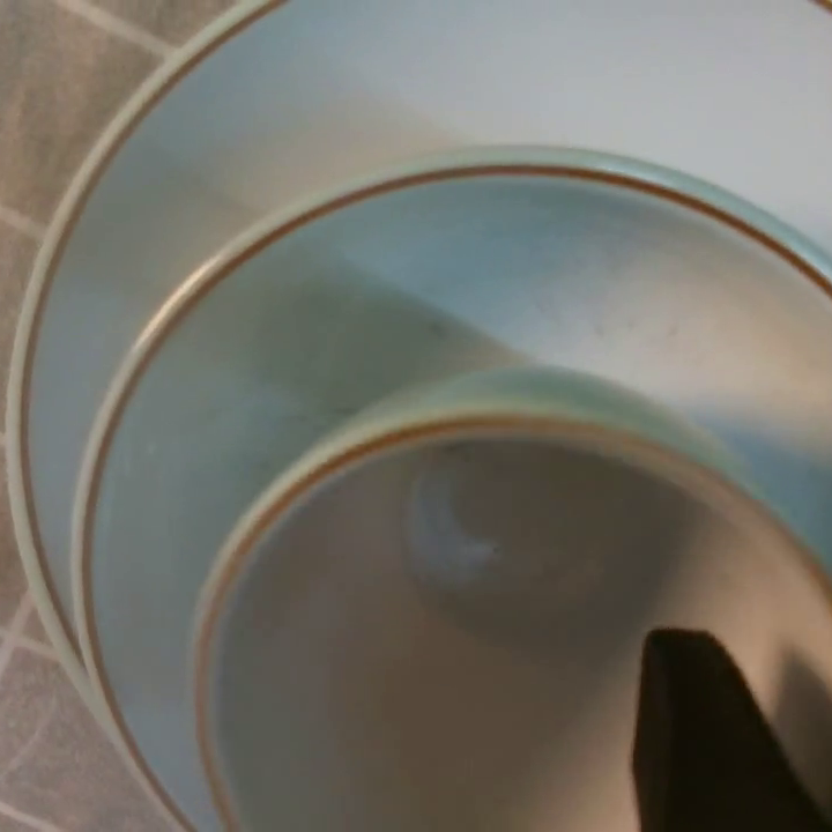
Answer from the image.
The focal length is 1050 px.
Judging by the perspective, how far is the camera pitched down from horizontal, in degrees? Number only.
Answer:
75
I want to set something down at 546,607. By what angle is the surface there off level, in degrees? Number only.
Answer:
13
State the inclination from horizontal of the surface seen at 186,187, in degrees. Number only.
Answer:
22
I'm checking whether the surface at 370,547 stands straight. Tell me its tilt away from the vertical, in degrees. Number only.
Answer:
56
